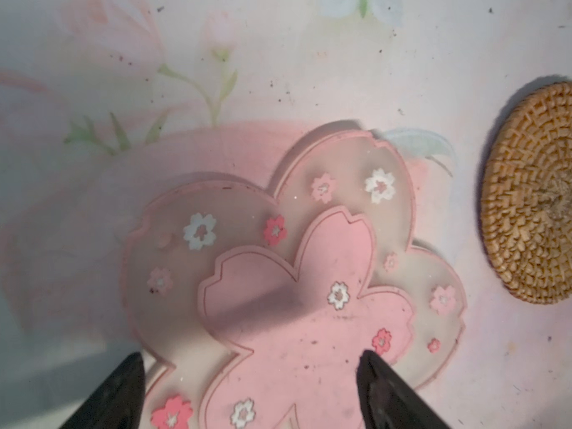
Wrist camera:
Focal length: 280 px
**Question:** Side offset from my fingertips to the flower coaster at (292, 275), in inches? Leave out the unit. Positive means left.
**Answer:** -0.6

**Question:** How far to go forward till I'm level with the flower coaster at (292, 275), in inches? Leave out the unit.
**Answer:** 0.8

